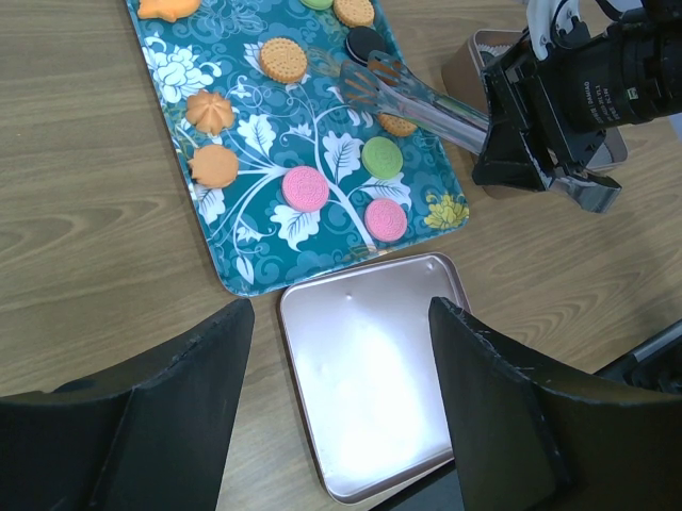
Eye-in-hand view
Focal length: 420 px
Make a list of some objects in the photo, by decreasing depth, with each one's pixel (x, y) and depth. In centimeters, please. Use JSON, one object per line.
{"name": "black round cookie", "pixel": [360, 40], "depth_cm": 45.2}
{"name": "tan round cookie", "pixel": [395, 126], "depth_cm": 43.9}
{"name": "green round cookie", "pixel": [380, 157], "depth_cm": 42.7}
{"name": "pink round cookie", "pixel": [385, 218], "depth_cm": 40.9}
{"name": "tan round cookie", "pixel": [282, 60], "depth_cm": 40.7}
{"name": "pink round cookie", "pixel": [305, 190], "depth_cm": 38.6}
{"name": "white rectangular tray", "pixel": [358, 341], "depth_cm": 37.5}
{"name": "orange flower-shaped toy", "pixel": [210, 113], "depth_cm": 36.6}
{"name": "teal floral tray", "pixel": [258, 245], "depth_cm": 36.1}
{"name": "tan round cookie", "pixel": [212, 166], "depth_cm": 35.1}

